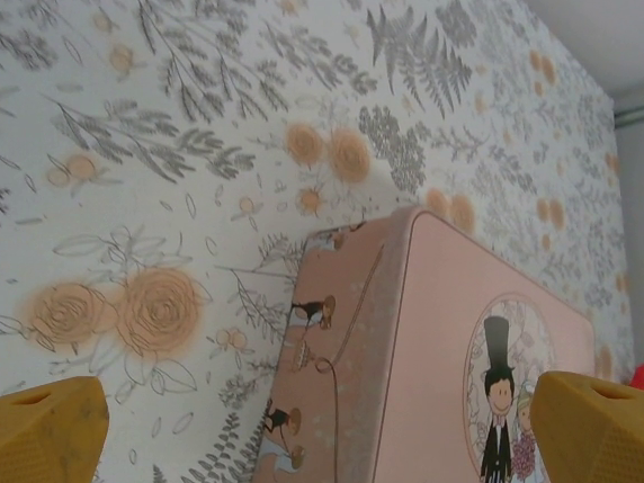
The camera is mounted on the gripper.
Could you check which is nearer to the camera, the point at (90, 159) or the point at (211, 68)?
point at (90, 159)
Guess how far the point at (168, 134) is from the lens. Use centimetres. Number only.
23.4
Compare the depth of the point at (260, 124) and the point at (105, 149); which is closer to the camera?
point at (105, 149)
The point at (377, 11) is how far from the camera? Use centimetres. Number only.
36.8
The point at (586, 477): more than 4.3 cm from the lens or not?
yep
